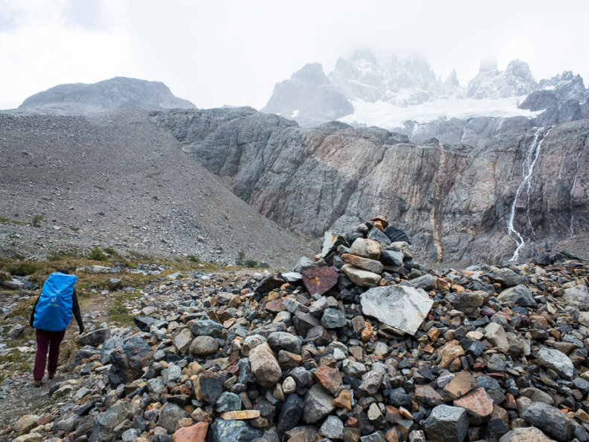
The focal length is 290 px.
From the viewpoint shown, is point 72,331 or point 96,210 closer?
point 72,331

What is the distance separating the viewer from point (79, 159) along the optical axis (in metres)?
52.1

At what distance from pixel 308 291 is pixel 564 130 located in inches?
2793

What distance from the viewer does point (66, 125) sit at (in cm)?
6175

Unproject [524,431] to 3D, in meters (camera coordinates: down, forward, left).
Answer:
(2.95, 4.00, -3.22)

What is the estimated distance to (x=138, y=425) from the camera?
469 centimetres

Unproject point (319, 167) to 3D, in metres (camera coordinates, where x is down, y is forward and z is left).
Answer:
(-12.43, 68.03, -5.97)

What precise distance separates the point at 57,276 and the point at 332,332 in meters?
6.67

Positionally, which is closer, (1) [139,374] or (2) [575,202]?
(1) [139,374]

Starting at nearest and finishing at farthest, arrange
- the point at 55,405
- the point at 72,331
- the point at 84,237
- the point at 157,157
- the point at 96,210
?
1. the point at 55,405
2. the point at 72,331
3. the point at 84,237
4. the point at 96,210
5. the point at 157,157

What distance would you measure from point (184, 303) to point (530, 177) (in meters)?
64.5

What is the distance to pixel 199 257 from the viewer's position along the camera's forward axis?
34671 millimetres

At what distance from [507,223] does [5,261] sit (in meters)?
64.9

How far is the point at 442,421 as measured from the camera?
4.18 meters

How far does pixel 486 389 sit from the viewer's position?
15.5ft

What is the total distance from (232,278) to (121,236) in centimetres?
2103

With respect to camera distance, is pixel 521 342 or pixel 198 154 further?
pixel 198 154

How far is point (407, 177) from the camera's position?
62394 mm

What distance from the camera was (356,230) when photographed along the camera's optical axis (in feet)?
32.9

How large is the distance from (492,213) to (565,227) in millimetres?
10468

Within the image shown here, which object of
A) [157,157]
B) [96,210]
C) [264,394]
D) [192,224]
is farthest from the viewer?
[157,157]

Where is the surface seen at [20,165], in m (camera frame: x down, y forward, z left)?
(-7.75, 41.46, 38.46)

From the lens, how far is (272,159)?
240ft
